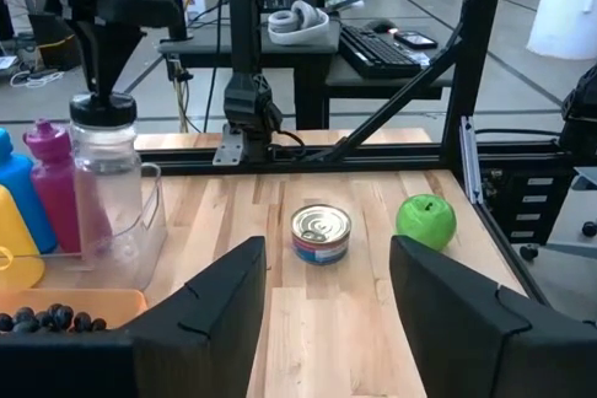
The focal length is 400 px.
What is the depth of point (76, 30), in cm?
39.5
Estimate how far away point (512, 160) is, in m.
0.735
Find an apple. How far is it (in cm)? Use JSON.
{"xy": [426, 221], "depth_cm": 52.2}
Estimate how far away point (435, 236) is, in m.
0.521
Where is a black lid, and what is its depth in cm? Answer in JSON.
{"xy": [92, 113], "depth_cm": 42.3}
